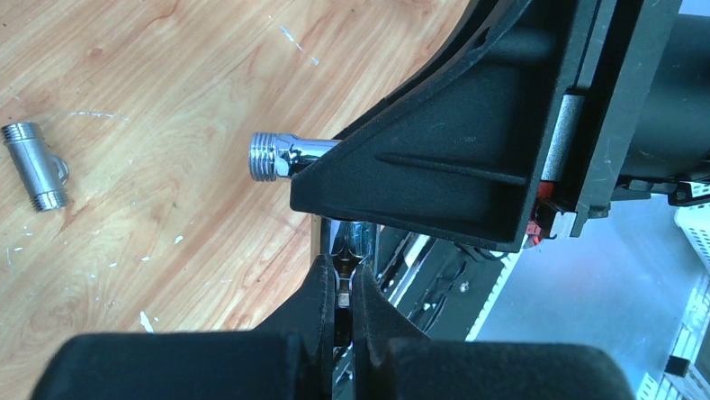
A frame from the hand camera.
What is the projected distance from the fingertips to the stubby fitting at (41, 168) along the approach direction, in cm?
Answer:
8.6 cm along the approach axis.
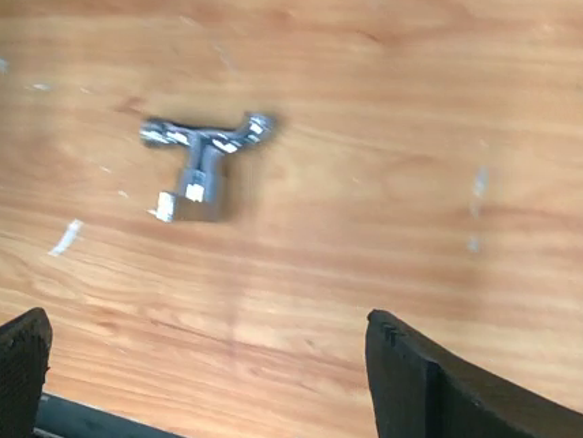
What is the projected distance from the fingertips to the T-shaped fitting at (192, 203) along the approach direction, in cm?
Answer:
15.2 cm along the approach axis.
